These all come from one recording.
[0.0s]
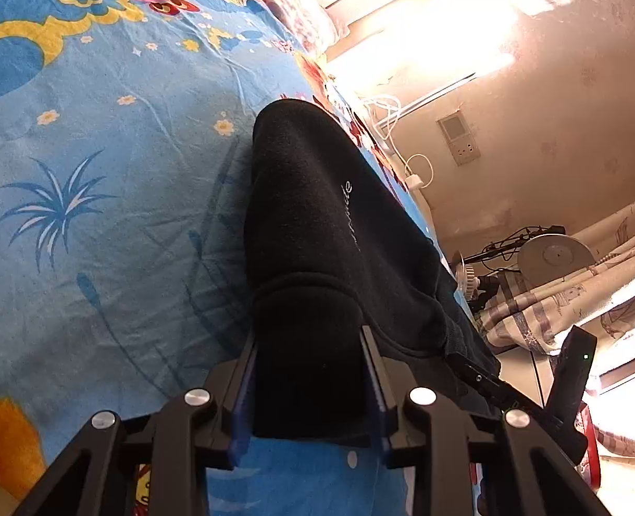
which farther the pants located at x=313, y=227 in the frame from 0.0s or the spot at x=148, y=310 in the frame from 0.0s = The pants located at x=313, y=227 in the frame from 0.0s
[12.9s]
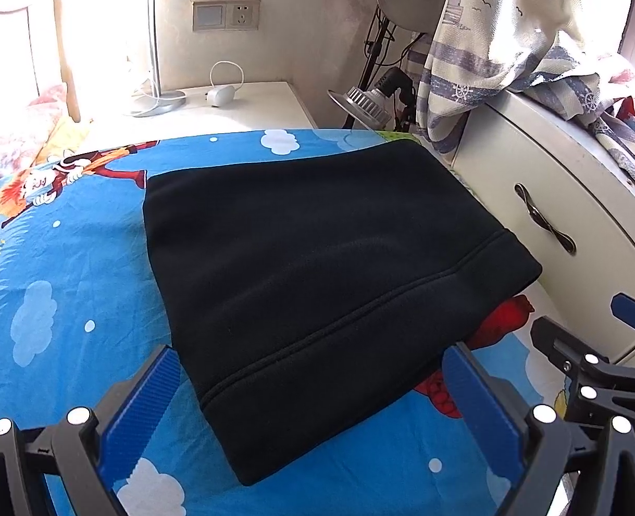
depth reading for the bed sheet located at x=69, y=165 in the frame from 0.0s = 103 mm
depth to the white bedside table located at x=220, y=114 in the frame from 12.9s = 616 mm
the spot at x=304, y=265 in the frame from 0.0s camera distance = 124 mm
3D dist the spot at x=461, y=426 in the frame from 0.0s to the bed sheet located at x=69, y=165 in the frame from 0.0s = 166 mm
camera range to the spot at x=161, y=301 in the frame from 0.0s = 122 mm
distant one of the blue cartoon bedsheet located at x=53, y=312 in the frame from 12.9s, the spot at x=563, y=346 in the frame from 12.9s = The blue cartoon bedsheet located at x=53, y=312 in the frame from 12.9s
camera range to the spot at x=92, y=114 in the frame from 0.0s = 120 mm
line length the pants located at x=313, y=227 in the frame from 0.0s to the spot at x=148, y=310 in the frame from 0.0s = 78 mm
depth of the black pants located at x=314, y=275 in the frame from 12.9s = 227 mm
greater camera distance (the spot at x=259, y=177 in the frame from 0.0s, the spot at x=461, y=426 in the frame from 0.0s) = The spot at x=259, y=177 in the frame from 0.0s
